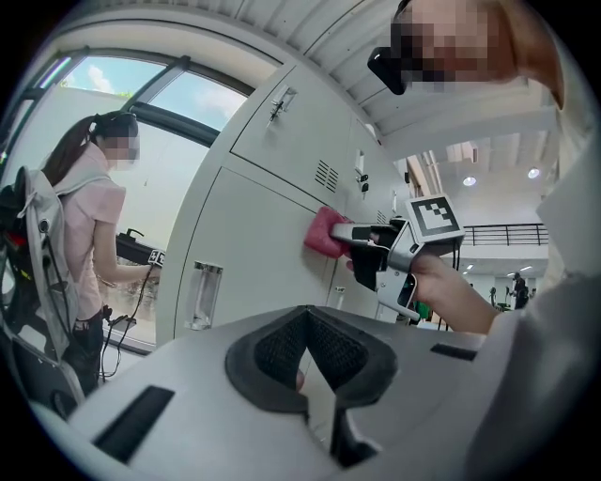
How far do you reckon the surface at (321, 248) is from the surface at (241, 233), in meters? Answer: 0.131
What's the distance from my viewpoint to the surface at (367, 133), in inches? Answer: 18.0
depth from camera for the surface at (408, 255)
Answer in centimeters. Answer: 14.1
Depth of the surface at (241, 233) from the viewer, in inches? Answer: 8.3
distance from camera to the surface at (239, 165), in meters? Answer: 0.206
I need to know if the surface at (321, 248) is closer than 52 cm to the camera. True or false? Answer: true
